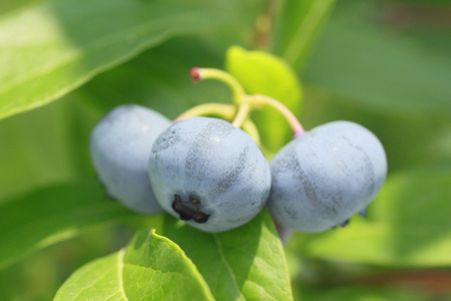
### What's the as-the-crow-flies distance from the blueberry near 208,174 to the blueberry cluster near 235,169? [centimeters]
0.3 cm

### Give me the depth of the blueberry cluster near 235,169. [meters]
0.092 m

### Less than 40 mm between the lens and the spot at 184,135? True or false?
False

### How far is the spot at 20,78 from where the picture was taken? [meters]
0.108 m

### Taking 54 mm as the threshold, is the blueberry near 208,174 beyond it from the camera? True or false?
True

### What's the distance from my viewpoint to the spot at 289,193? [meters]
0.097 m

